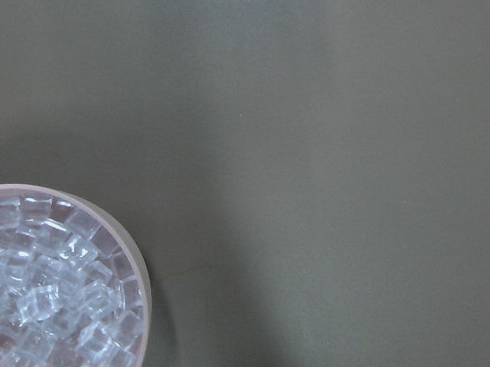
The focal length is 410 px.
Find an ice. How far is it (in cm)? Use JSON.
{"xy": [38, 304], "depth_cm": 32.9}
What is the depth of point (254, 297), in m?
0.394
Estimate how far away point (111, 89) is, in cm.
39.7
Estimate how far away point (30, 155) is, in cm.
39.9
